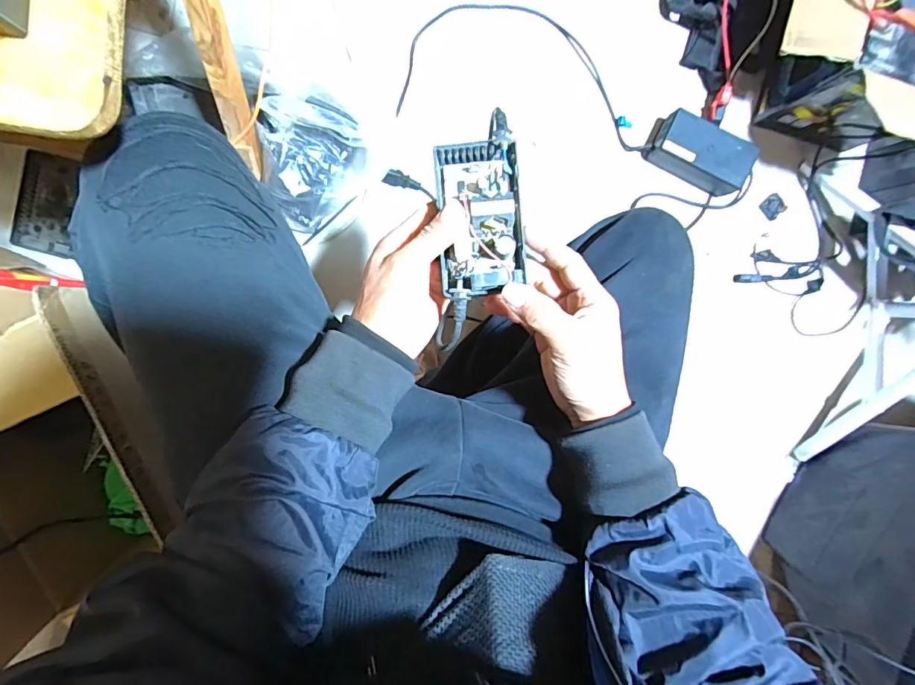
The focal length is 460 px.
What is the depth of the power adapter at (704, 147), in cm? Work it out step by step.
Opposite edges: (652, 129), (747, 178)
True size ≈ 18.8 cm
Size in the image = √((747 - 652)² + (178 - 129)²) = 107 px
Distance from the camera = focal length · true size / size in the image = 460 · 18.8 / 107 = 80.8 cm
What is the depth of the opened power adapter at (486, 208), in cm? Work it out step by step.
Opposite edges: (494, 108), (509, 283)
True size ≈ 14.2 cm
Size in the image = √((509 - 494)² + (283 - 108)²) = 176 px
Distance from the camera = focal length · true size / size in the image = 460 · 14.2 / 176 = 37.1 cm
